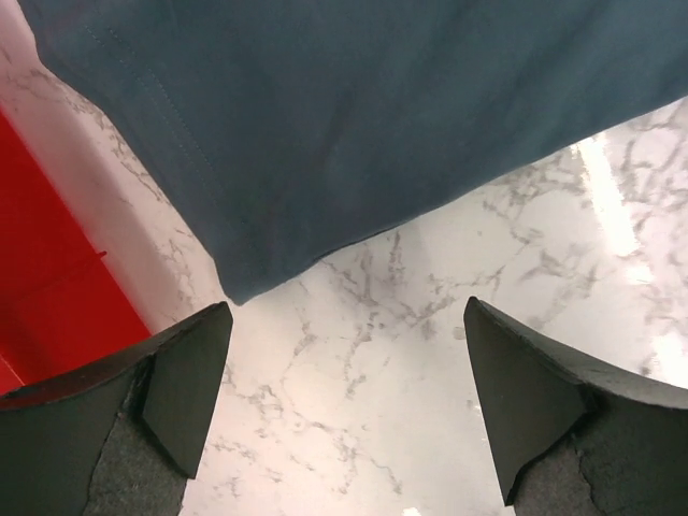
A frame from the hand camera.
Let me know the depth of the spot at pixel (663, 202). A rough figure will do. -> 163 mm.
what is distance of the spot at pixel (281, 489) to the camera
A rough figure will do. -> Looks like 248 mm.
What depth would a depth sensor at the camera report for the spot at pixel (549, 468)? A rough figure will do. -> I'd estimate 87 mm.
